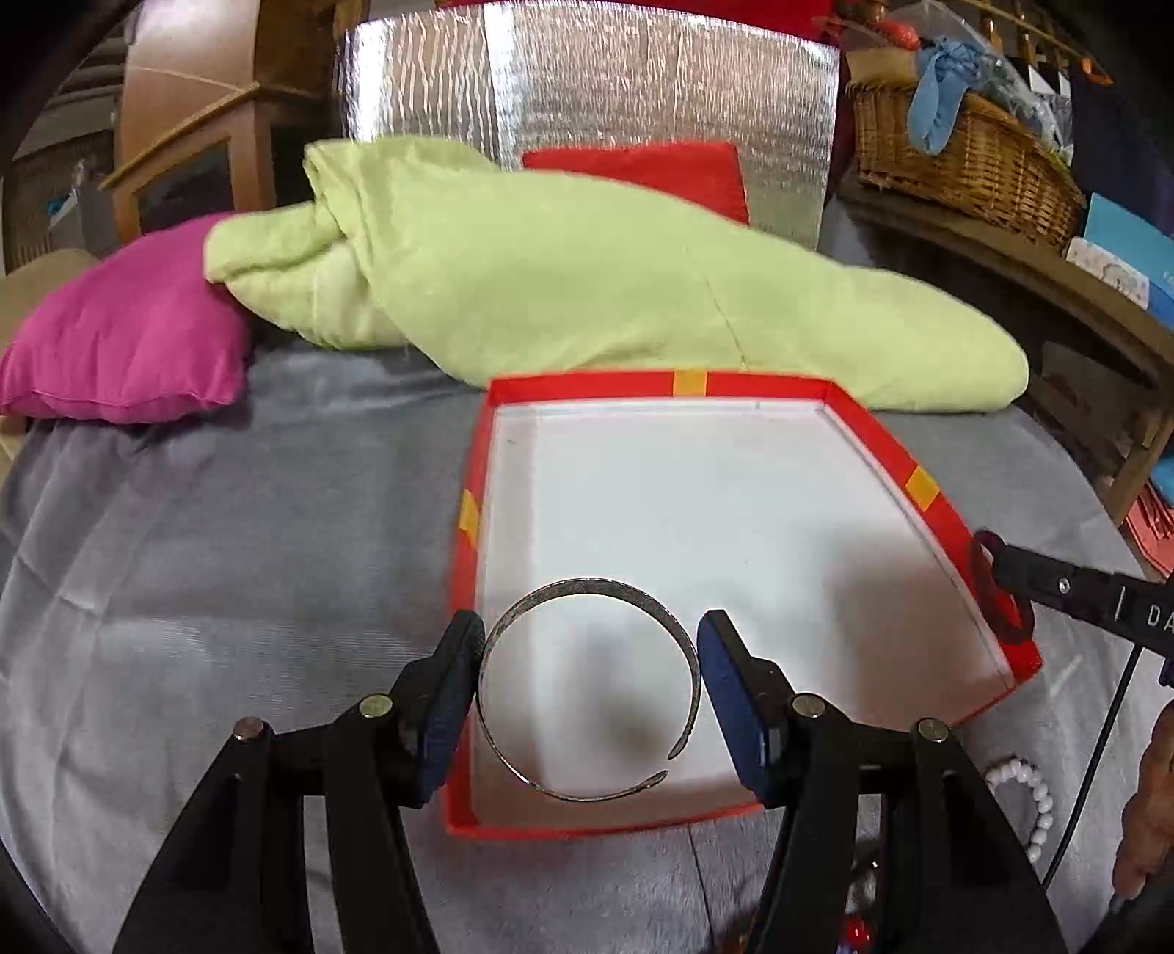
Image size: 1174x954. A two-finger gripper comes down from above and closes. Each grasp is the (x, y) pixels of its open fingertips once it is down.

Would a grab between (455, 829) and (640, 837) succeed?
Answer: No

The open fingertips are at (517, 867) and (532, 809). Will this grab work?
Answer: Yes

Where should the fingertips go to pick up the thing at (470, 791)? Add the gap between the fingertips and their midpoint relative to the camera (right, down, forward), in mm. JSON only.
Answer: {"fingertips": [[565, 878], [597, 792]], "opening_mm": 34, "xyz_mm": [-1, 109, 119]}

